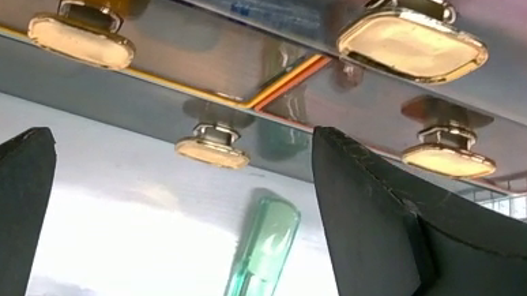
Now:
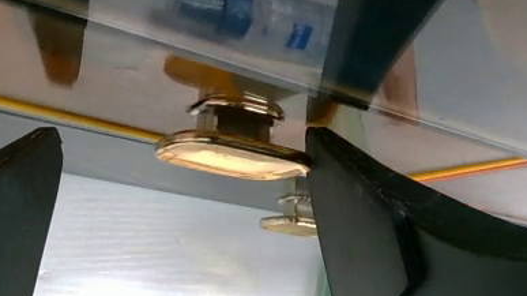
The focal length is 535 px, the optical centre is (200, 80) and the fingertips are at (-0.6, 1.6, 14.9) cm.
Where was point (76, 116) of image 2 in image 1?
[4, 27]
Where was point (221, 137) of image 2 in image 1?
[63, 19]
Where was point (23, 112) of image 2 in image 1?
out of view
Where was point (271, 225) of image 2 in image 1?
[184, 148]
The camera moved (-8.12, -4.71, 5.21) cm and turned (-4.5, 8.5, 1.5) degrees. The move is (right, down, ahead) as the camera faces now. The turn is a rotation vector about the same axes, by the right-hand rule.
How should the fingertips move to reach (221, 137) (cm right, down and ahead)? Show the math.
Match in image 1: (63, 19)
Lens distortion: small
With the camera's turn undone = (63, 19) rotated by (4.5, -8.5, -1.5) degrees = (-30, -23)
Parallax in x = -30 - 221 = -251 px
Pixels from centre = -30 - 200 = -230 px
Depth = (focal length * move right - pixels from centre * move ahead) / parallax = (535 * (-8.12) - (-230) * 5.21) / (-251) = (-4344.2 - (-1198.3)) / (-251) = -3145.9 / (-251) = 12.5 cm
Right of the camera = (x - centre x) * depth / focal length = (221 - 200) * 12.5 / 535 = 0.5 cm
Down from the camera = (y - centre y) * depth / focal length = (137 - 80) * 12.5 / 535 = 1.3 cm
From the fingertips = (right, down, depth) - fingertips = (0.5, 1.3, 12.5) - (-0.6, 1.6, 14.9) = (1.1, -0.3, -2.4) cm
Would the fingertips close on that exact spot? no
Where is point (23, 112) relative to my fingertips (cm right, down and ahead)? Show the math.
Match in image 1: out of view, so can't triangulate
Estimated depth ≈ 14.8 cm
Right of the camera = (x - centre x) * depth / focal length = (23 - 200) * 14.8 / 535 = -4.9 cm
Down from the camera = (y - centre y) * depth / focal length = (112 - 80) * 14.8 / 535 = 0.9 cm
From the fingertips = (right, down, depth) - fingertips = (-4.9, 0.9, 14.8) - (-0.6, 1.6, 14.9) = (-4.3, -0.7, -0.1) cm
Would the fingertips close on that exact spot? maybe
